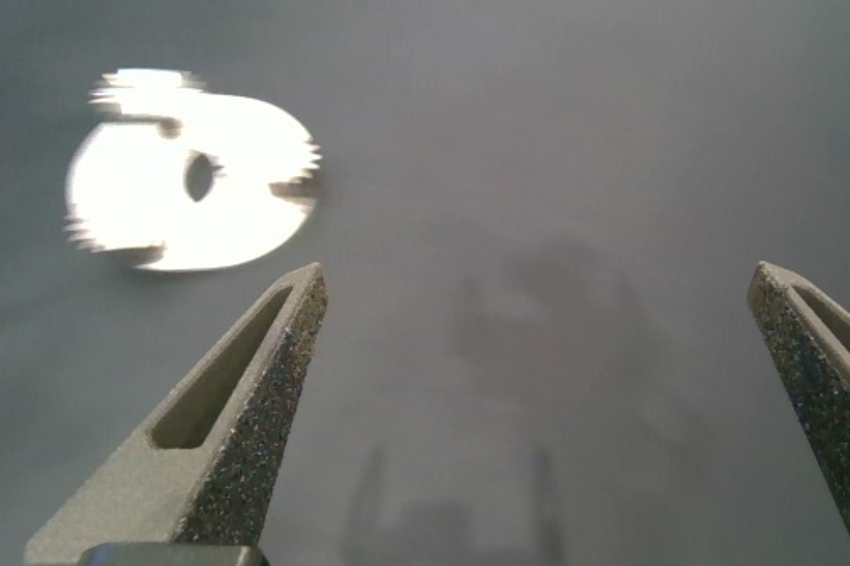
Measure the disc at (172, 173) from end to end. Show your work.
Physical size ≈ 16.5 cm
Edges: (81, 146), (308, 214)
Size in the image = √((308 − 81)² + (214 − 146)²) = 237 px
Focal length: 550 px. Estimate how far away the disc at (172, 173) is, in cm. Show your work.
Depth = focal length × physical size / size in the image = 550 × 16.5 / 237 = 38.3 cm
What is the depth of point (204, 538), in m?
0.072
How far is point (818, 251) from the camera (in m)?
0.423
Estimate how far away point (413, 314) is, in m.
0.374
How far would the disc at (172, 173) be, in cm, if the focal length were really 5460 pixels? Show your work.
Depth = focal length × physical size / size in the image = 5460 × 16.5 / 237 = 380.1 cm
